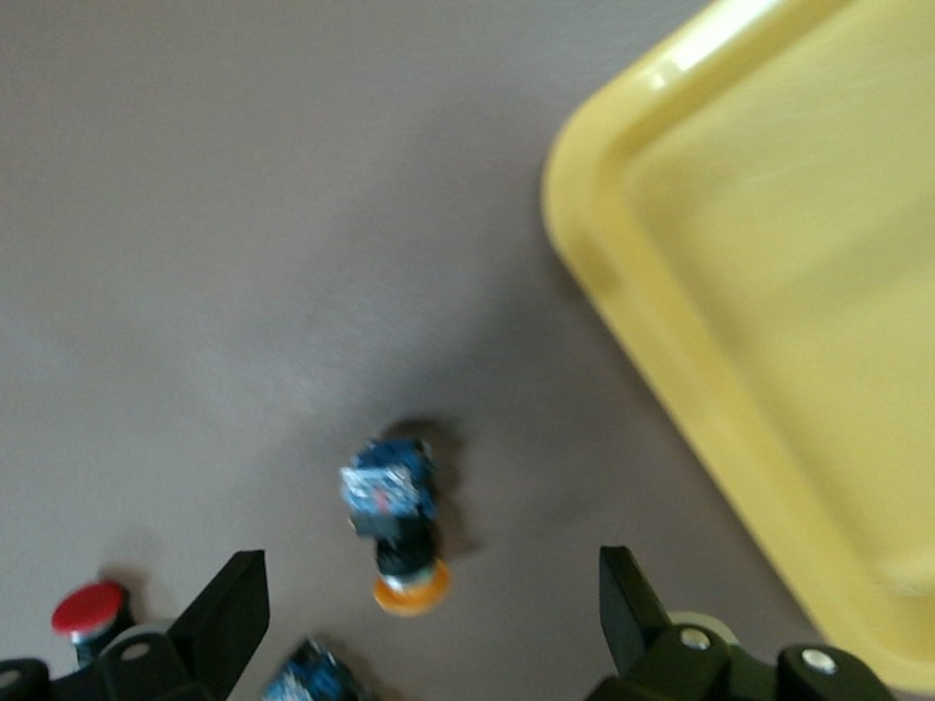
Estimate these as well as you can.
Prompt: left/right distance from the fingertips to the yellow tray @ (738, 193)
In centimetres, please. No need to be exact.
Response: 10 centimetres to the right

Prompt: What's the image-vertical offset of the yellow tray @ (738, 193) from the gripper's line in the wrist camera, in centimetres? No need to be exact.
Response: 11 centimetres up

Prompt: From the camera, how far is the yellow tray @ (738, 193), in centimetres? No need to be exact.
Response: 19 centimetres

